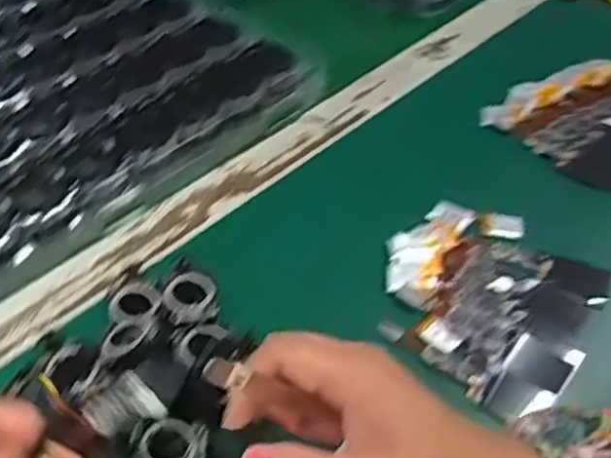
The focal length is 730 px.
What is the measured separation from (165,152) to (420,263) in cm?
18.8

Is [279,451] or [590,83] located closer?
[279,451]

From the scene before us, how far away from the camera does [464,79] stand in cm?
61.5

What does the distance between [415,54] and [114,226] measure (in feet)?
1.053

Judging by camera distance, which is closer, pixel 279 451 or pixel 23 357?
pixel 279 451

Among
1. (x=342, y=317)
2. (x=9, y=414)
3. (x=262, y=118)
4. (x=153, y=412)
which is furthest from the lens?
(x=342, y=317)

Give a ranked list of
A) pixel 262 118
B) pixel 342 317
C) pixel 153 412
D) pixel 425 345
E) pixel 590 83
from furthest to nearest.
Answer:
1. pixel 342 317
2. pixel 590 83
3. pixel 262 118
4. pixel 425 345
5. pixel 153 412

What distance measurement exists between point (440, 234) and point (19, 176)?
288 mm

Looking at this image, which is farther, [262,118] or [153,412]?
[262,118]

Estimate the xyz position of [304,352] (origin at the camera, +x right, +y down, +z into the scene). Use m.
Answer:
(-0.002, 0.052, 0.316)

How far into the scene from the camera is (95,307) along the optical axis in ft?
1.406

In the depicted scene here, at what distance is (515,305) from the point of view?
0.455 m

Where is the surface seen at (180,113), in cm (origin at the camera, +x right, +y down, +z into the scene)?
(-9.5, -8.7, 53.8)

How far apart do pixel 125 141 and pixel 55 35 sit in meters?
0.171

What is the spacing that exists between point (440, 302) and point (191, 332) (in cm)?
15.0

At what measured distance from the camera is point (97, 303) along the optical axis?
1.411ft

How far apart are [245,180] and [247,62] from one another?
114 mm

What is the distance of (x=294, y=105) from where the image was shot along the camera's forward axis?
57.2 cm

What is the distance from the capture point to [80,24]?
2.015ft

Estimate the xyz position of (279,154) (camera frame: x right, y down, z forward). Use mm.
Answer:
(-22, -57, 553)

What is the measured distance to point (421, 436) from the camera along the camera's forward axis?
310mm

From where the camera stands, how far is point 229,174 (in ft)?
1.750

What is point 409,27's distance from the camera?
77.9 cm
